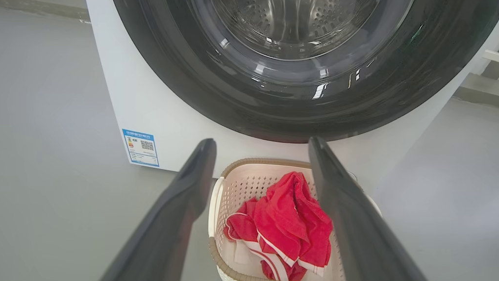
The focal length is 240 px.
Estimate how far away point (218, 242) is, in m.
0.405
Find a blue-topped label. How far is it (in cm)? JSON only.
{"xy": [140, 148], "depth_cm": 57.4}
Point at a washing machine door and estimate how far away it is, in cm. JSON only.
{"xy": [144, 33], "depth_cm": 35.7}
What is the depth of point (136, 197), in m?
0.569
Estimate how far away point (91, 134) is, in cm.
69.3
